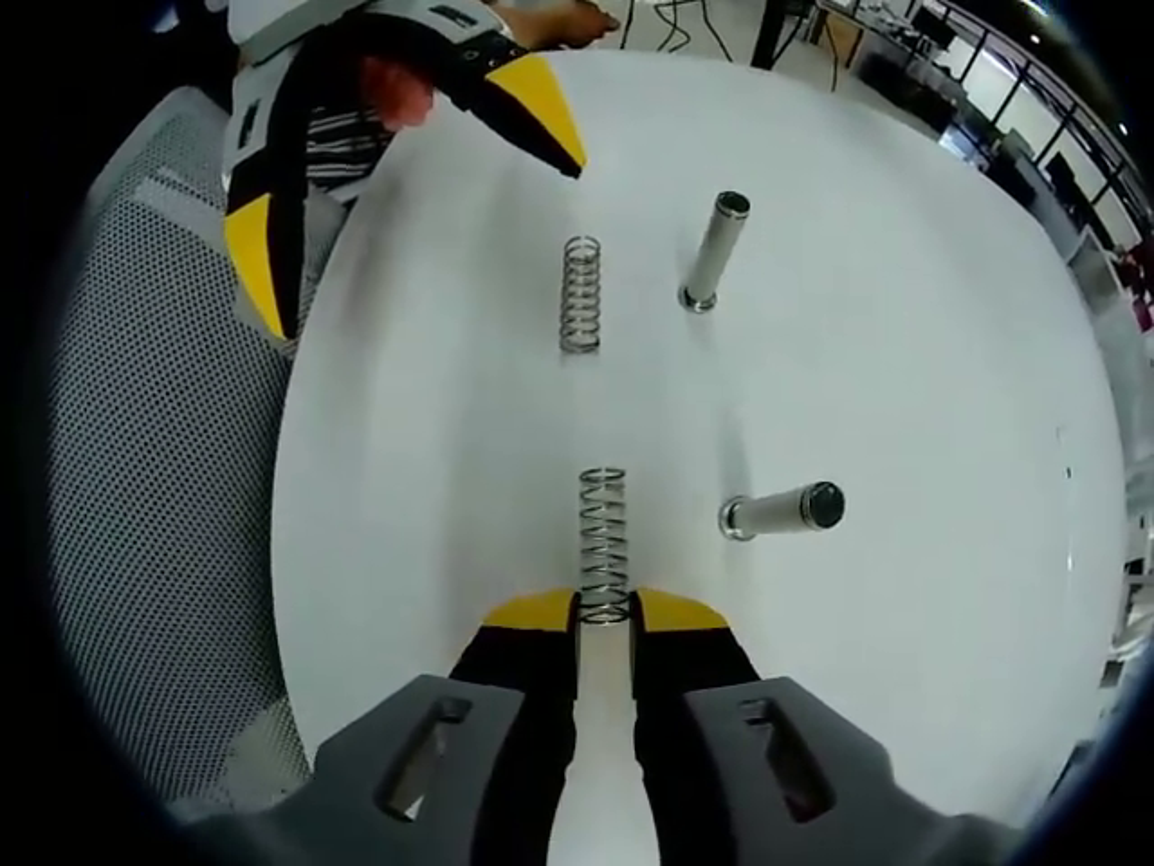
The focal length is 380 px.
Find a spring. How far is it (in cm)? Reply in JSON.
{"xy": [603, 486], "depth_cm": 13.3}
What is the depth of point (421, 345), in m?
0.151
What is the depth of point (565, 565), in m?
0.125
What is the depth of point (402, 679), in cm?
11.0
